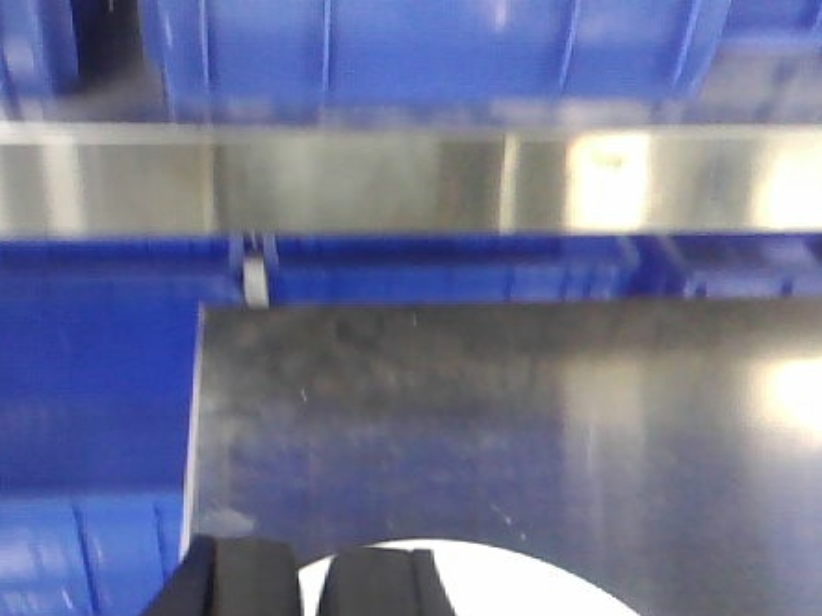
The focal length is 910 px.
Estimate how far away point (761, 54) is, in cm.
59.4
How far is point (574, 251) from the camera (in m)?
1.004
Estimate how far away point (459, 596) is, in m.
0.360
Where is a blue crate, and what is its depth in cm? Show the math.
Pixel: (286, 56)
Edges: (153, 57), (711, 57)
Span in pixels = 711 - 153 = 558 px
Real span ≈ 31.1 cm
Distance from the camera = focal length · real span / span in pixels = 910 · 31.1 / 558 = 50.7 cm
